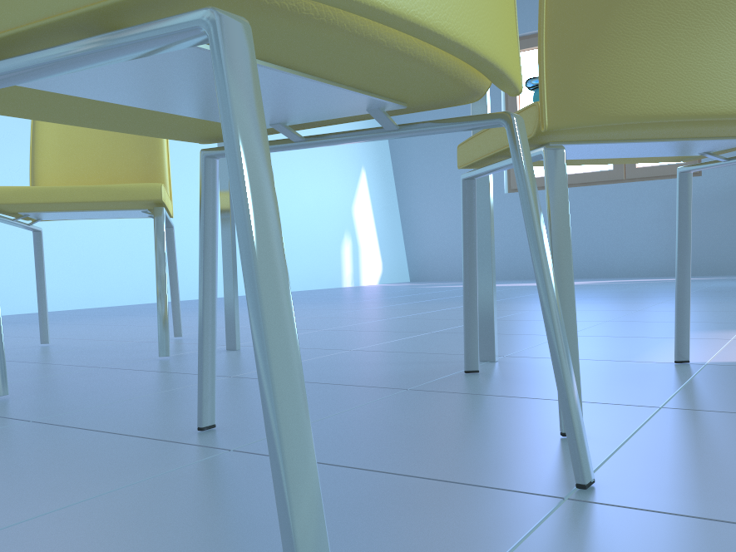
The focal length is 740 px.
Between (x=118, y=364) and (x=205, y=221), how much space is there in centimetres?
78

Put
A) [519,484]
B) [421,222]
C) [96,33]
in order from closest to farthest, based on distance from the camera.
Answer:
[96,33]
[519,484]
[421,222]

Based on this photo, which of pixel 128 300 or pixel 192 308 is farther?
pixel 128 300

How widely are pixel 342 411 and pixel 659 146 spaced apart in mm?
540

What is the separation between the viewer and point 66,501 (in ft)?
2.01

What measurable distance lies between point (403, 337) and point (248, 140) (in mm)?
1521

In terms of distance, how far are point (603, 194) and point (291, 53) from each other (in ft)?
18.2

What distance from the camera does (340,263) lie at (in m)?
5.76

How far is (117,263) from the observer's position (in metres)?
4.07

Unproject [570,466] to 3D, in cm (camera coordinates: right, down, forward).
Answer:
(18, 17, 67)

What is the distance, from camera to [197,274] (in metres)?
4.55

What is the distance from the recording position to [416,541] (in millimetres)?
504

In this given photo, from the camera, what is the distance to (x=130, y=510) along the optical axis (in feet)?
1.93

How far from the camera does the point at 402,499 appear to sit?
1.95 ft

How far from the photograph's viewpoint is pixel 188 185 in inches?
177

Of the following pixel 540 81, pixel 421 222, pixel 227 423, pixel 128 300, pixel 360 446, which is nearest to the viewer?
pixel 360 446

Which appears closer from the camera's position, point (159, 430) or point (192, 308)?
point (159, 430)

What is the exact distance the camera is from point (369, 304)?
130 inches

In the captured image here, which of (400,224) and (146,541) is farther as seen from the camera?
(400,224)

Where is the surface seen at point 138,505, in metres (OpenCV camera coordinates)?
(-0.19, 0.19, 0.60)

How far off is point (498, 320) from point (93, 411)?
1462mm

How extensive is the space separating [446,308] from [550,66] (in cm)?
211

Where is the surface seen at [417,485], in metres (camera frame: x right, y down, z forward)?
(0.04, 0.18, 0.63)
